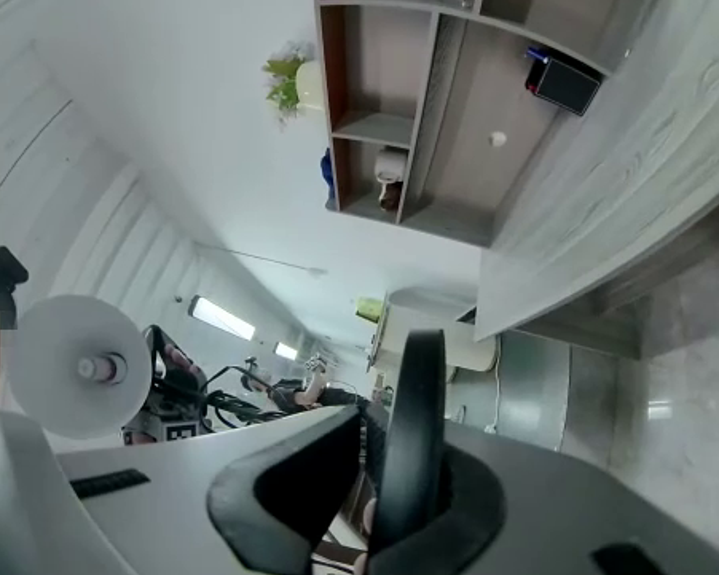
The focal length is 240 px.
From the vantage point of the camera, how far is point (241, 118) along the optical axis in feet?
2.399

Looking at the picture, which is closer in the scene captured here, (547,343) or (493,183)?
(493,183)

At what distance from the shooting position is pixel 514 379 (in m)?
1.028

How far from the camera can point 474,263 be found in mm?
1179

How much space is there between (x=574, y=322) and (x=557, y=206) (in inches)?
18.57

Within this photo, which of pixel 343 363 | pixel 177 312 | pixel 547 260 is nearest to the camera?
pixel 547 260

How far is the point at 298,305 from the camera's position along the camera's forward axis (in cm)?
315.6

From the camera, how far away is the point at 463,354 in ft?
4.364

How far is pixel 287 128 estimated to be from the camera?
73.5 cm

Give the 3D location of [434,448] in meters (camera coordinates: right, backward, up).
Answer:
(0.022, -0.061, -0.047)

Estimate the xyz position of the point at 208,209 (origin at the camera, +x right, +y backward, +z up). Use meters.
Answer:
(-1.043, -1.464, 0.540)

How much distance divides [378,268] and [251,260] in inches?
51.42

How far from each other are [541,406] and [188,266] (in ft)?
9.668

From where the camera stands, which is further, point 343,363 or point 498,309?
point 343,363

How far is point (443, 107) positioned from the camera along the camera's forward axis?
500 mm

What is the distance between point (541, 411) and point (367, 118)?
47.59 inches

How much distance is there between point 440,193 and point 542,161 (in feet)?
1.172

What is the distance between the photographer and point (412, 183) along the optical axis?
769 millimetres

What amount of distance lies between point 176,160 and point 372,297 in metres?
1.746

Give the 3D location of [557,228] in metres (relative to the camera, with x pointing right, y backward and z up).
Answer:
(0.401, -0.398, 0.122)

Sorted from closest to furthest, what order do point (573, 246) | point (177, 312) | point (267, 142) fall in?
point (573, 246)
point (267, 142)
point (177, 312)

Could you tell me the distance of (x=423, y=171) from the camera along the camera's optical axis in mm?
706
